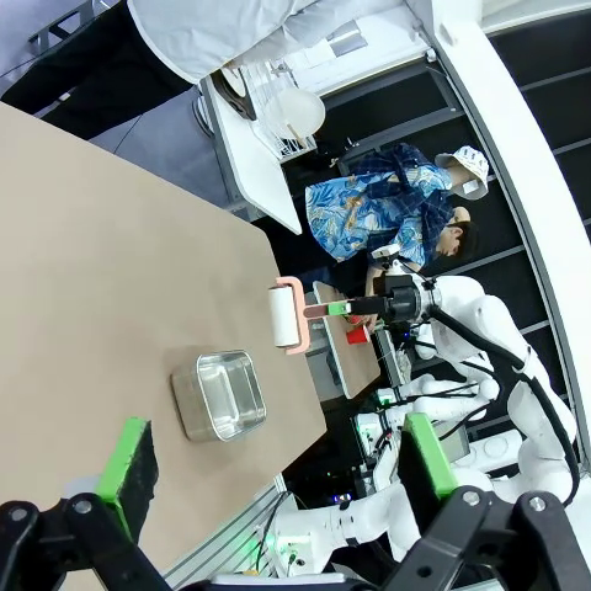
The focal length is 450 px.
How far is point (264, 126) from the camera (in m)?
1.680
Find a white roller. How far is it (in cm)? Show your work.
Location: (280, 296)
Endpoints: (279, 287), (288, 346)
Apparent size = √((288 - 279)² + (346 - 287)²) = 60 px
True size ≈ 10.3 cm
Depth = focal length × true size / apparent size = 450 × 10.3 / 60 = 77.2 cm
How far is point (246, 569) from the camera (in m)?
0.847
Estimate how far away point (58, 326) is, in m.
0.454
